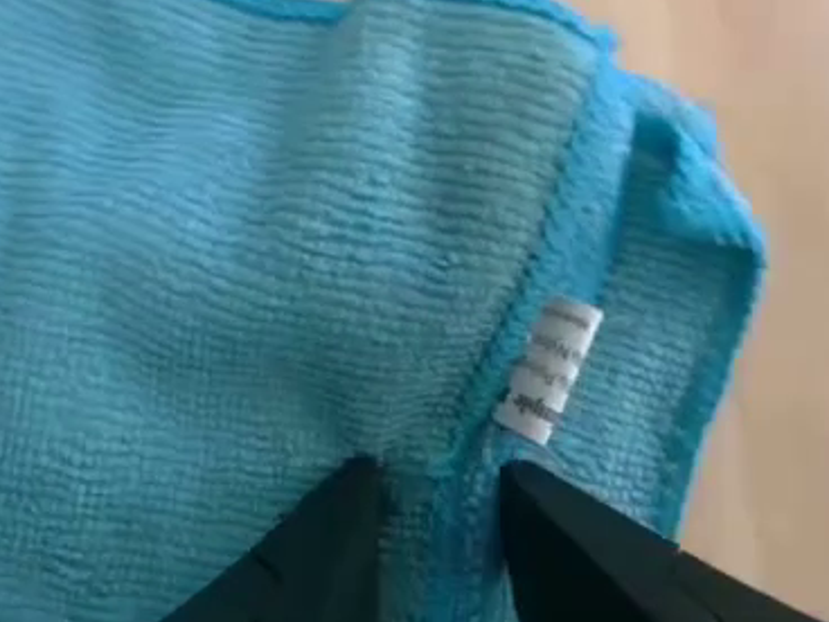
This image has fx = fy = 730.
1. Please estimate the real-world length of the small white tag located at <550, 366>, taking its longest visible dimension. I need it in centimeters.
approx. 2.0 centimeters
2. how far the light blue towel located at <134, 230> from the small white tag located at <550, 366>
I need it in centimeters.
approx. 6.3 centimeters
